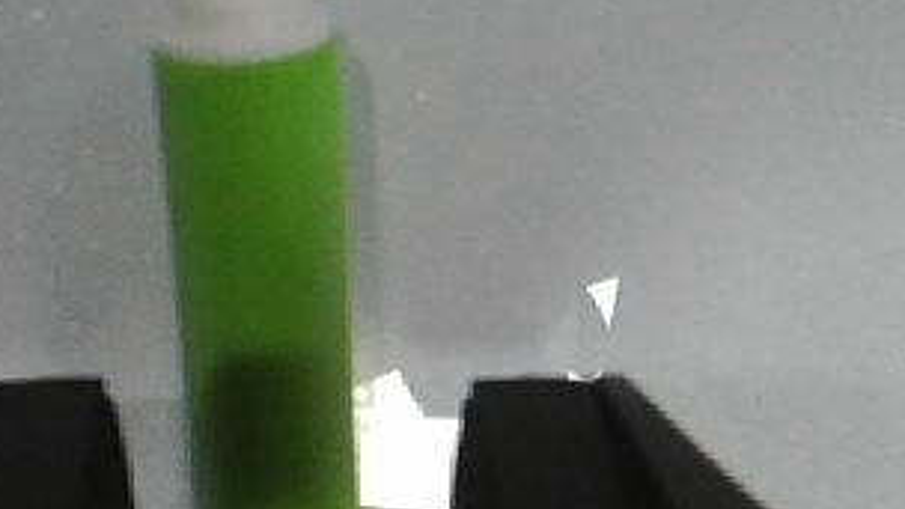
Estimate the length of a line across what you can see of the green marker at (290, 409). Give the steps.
Physical size ~ 1.5 cm
Endpoints: (185, 418), (351, 405)
Size in pixels = sqrt((351 - 185)**2 + (418 - 405)**2) = 167 px
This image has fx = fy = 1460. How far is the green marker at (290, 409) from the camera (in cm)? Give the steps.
Depth = focal length * physical size / size in pixels = 1460 * 1.5 / 167 = 13.1 cm
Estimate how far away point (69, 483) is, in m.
0.10
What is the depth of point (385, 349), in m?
0.14
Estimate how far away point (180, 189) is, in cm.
12.5
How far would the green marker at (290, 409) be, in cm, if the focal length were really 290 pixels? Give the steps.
Depth = focal length * physical size / size in pixels = 290 * 1.5 / 167 = 2.6 cm
